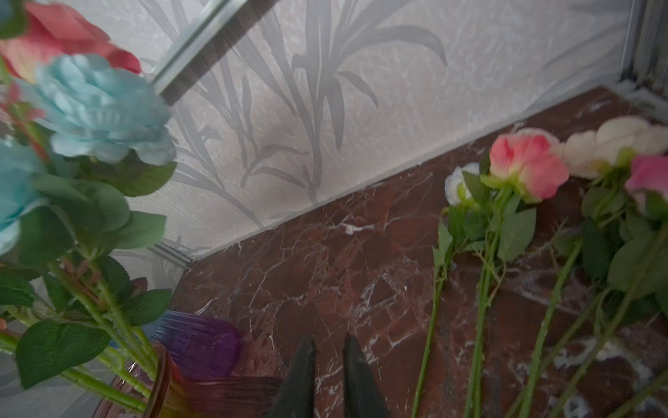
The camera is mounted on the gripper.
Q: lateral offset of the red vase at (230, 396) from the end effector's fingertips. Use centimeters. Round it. For the red vase at (230, 396): 11 centimeters left.
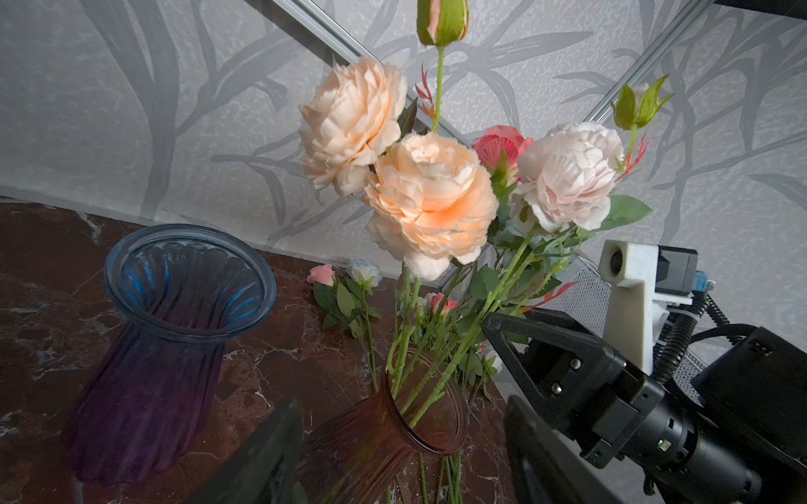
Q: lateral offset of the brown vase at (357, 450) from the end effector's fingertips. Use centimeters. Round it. For the brown vase at (357, 450): 4 centimeters left.
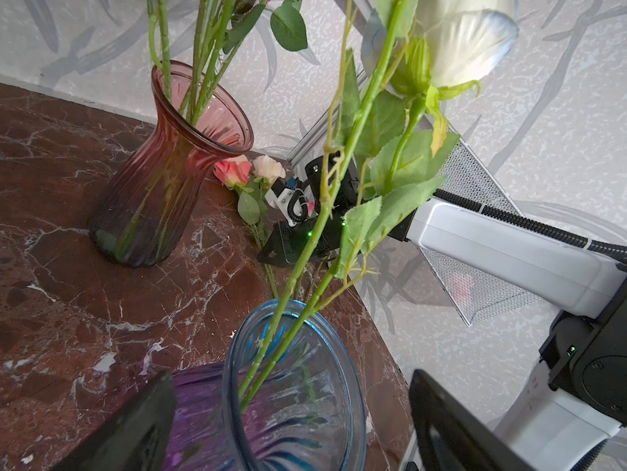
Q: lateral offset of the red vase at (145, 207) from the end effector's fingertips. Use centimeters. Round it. For the red vase at (145, 207): 16 centimeters left.
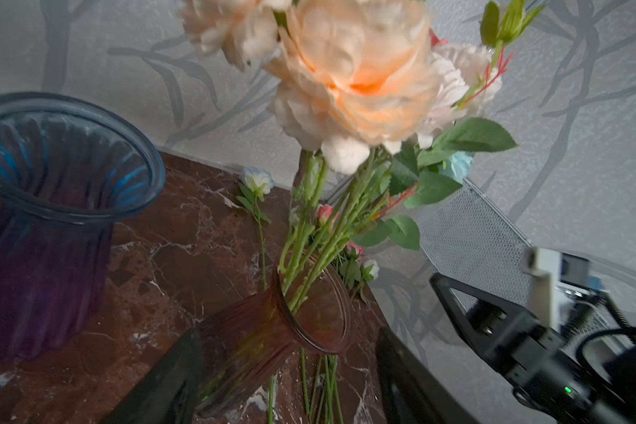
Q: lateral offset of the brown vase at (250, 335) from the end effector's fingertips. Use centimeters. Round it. For the brown vase at (250, 335): 4 centimeters left.
